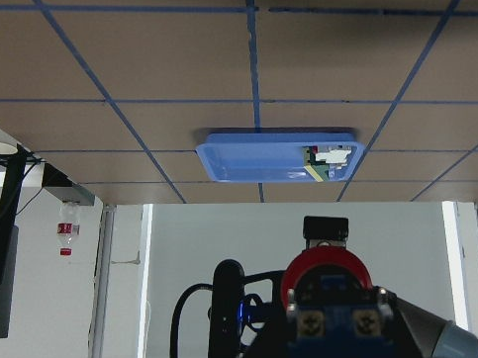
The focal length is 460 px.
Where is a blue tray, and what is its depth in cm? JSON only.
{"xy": [266, 157], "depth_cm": 103.5}
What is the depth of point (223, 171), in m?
1.08
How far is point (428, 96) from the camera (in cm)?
76.7
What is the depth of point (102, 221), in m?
1.39
